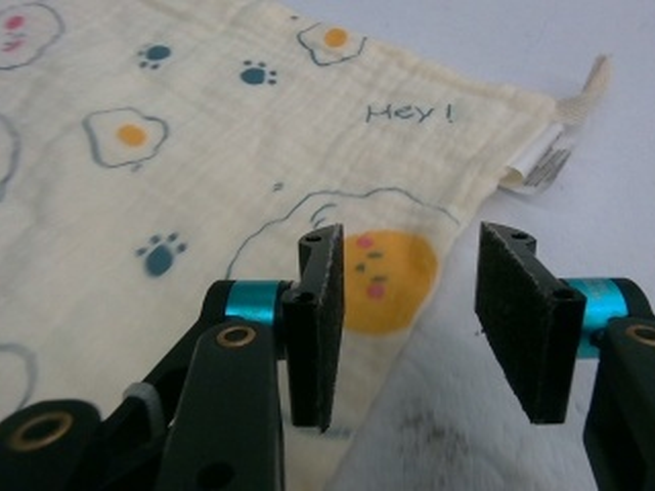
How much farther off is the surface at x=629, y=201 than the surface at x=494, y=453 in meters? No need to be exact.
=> approximately 0.03 metres
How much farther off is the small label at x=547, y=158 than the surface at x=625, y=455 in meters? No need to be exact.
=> approximately 0.09 metres
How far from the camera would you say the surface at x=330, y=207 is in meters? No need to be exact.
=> approximately 0.15 metres
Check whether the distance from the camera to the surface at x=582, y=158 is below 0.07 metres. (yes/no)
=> no
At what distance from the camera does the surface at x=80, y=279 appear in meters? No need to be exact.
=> approximately 0.14 metres
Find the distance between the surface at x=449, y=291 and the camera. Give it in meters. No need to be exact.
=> approximately 0.13 metres
